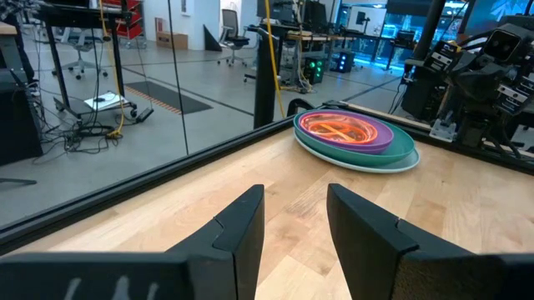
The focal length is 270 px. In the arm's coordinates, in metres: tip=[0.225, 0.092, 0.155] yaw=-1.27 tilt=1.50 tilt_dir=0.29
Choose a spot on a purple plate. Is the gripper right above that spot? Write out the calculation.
Purple plate: pixel (371, 148)
Where the gripper would land: below the picture
Error right in the picture: about 0.191 m
Error up in the picture: about 0.360 m
Picture right, in the arm's axes = (cos(yaw), sin(yaw)) = (cos(-1.27), sin(-1.27)) = (0.296, -0.955)
Picture up, in the arm's axes = (-sin(yaw), cos(yaw)) = (0.955, 0.296)
Move = error right * picture right + error up * picture up = 0.191 * (0.296, -0.955) + 0.360 * (0.955, 0.296) = (0.400, -0.076) m
Target = tip + move = (0.225, 0.092) + (0.400, -0.076) = (0.625, 0.016) m
Distance to move = sqrt(0.400^2 + (-0.076)^2) = 0.407 m
Lined up (within 0.02 m)? 0.407 >= 0.02, so no
